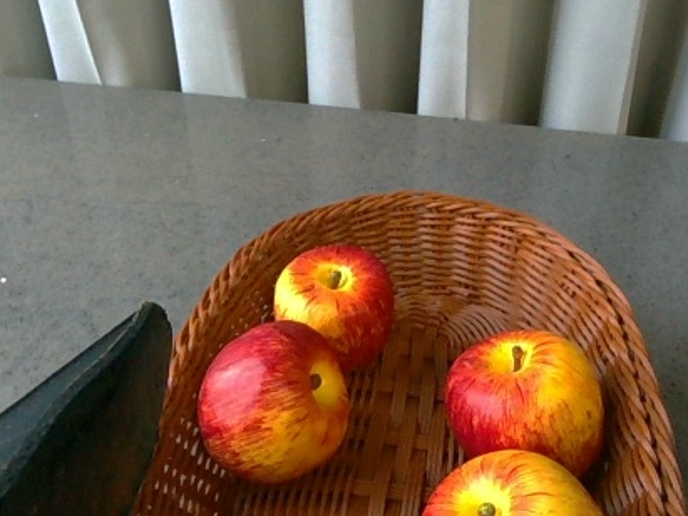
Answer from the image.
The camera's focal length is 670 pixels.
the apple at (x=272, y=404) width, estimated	7.1 cm.
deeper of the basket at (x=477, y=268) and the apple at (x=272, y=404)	The basket.
